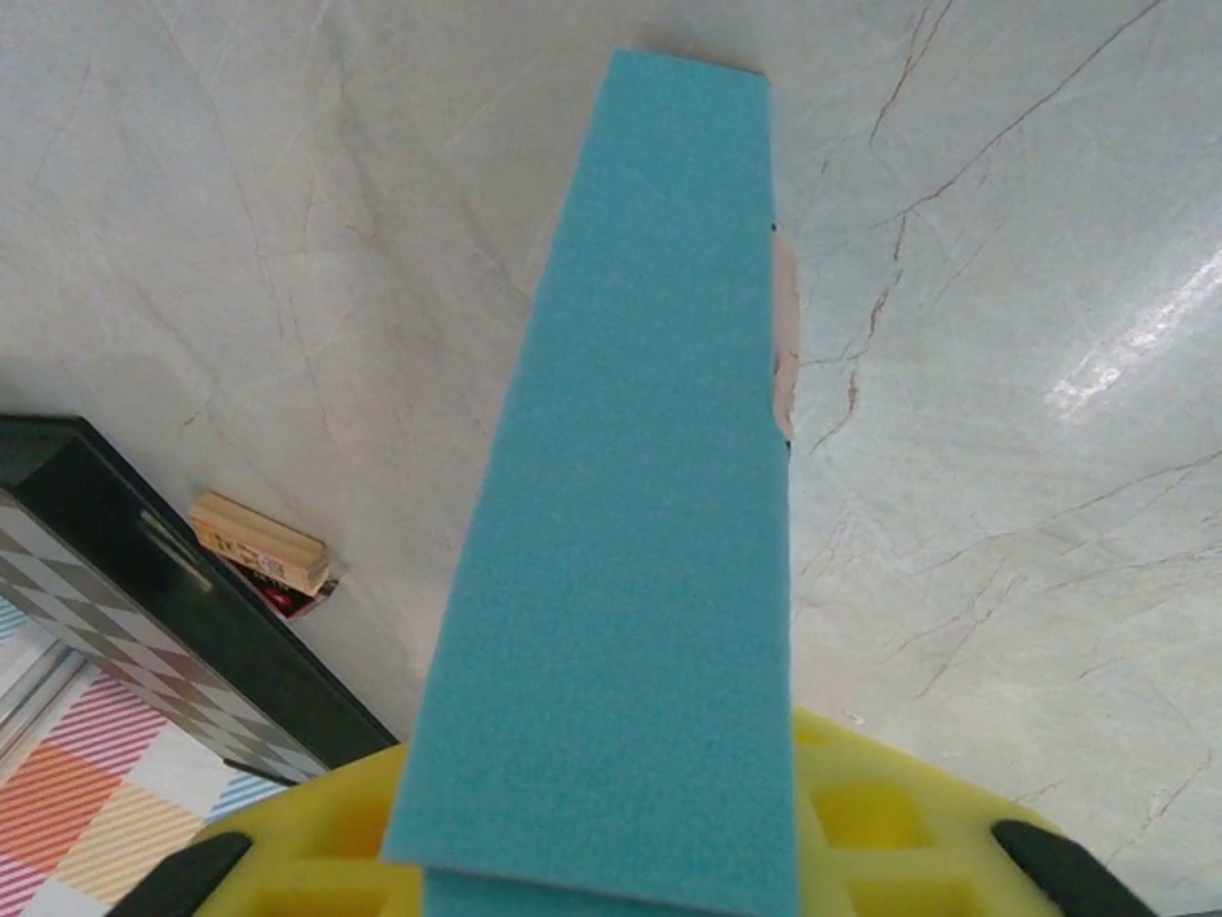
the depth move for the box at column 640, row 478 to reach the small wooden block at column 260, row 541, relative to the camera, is farther
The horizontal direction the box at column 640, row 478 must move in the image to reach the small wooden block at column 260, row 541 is left.
